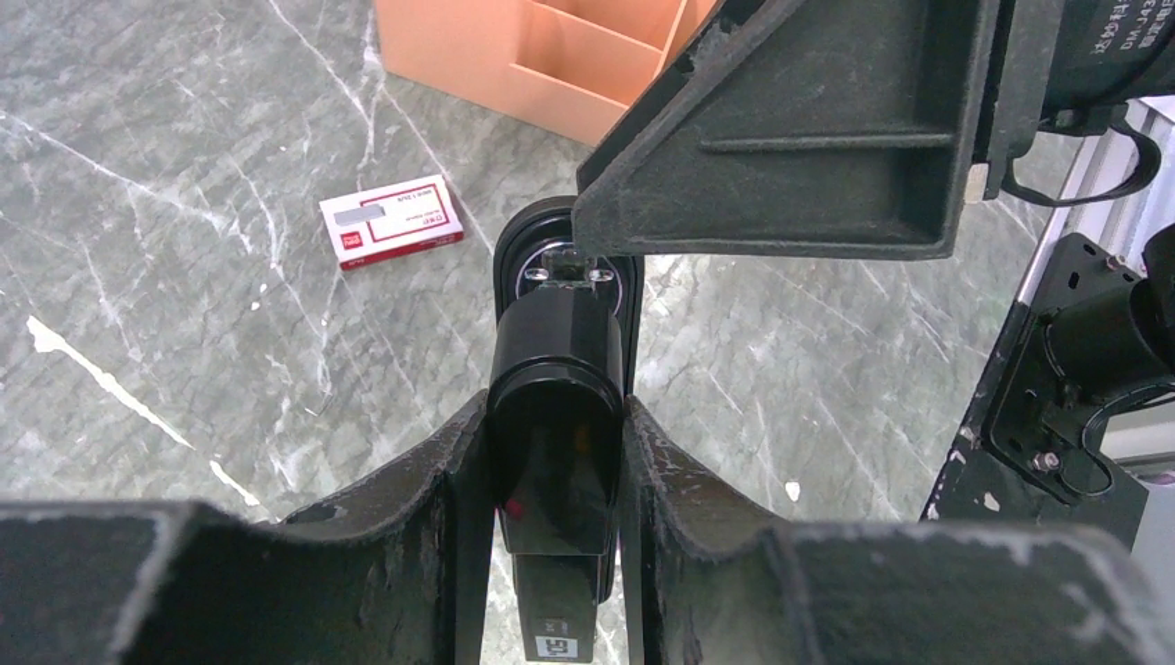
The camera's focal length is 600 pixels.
Measure longest side of the box at pixel (390, 222). [centimeters]
6.7 centimeters
what depth is the box at pixel (390, 222) at
[centimeters]
32.6 centimeters
